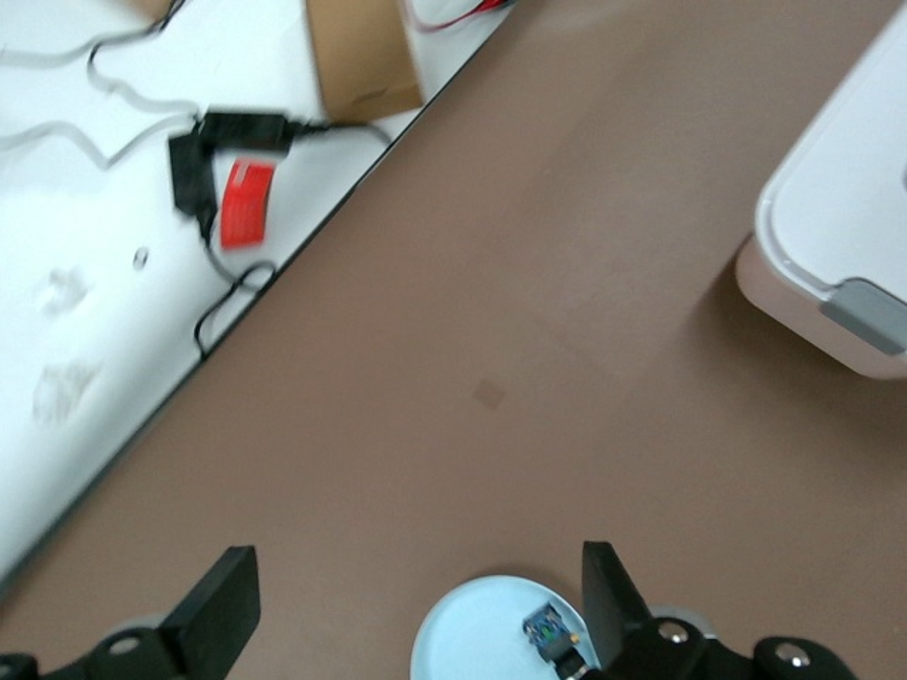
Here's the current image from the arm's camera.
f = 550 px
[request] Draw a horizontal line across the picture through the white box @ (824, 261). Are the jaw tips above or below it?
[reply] below
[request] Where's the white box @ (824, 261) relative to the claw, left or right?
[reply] right
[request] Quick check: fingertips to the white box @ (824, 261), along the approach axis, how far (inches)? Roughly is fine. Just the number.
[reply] 11
